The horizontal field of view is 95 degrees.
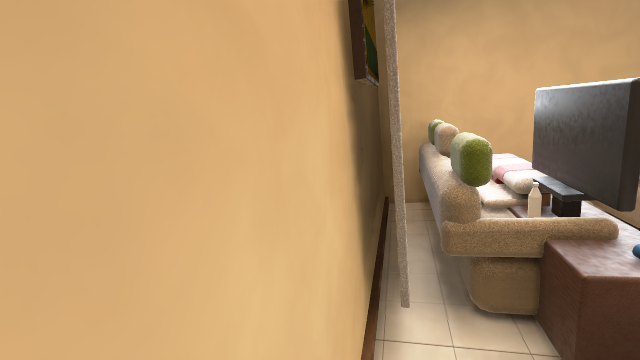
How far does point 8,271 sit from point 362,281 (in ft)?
5.502

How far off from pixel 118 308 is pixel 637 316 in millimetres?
1870

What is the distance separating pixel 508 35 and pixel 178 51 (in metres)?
4.069

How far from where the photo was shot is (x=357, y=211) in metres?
1.673

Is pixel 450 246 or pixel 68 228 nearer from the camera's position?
pixel 68 228

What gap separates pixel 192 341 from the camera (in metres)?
0.361

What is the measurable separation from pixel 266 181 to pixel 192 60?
0.256m

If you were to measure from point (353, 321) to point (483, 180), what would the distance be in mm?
1059

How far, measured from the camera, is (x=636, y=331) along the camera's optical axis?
1.266m

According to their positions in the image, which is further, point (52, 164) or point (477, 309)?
point (477, 309)

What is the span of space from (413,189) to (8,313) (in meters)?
4.134

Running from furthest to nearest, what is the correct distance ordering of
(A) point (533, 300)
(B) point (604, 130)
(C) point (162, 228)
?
1. (A) point (533, 300)
2. (B) point (604, 130)
3. (C) point (162, 228)

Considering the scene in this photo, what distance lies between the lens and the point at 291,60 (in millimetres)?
749

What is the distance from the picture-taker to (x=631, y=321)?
4.139 feet

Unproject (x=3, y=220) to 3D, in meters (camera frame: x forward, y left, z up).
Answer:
(0.197, 0.210, -0.027)

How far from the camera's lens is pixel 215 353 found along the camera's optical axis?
402mm

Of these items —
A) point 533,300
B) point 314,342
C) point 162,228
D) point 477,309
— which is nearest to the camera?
point 162,228

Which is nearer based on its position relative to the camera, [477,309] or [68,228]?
[68,228]

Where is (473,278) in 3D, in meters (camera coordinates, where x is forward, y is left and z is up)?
(1.843, -0.955, -0.613)

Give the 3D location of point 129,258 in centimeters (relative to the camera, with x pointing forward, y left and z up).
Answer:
(28.4, 18.3, -7.5)

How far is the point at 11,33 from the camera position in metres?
0.206

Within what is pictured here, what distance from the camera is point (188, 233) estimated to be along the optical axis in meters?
0.363

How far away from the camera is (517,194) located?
7.245ft
